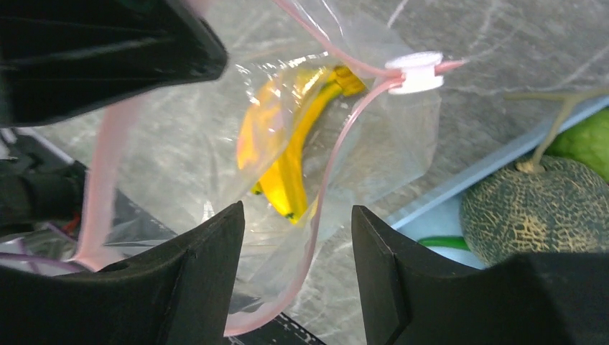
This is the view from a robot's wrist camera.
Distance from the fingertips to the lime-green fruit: 29 centimeters.
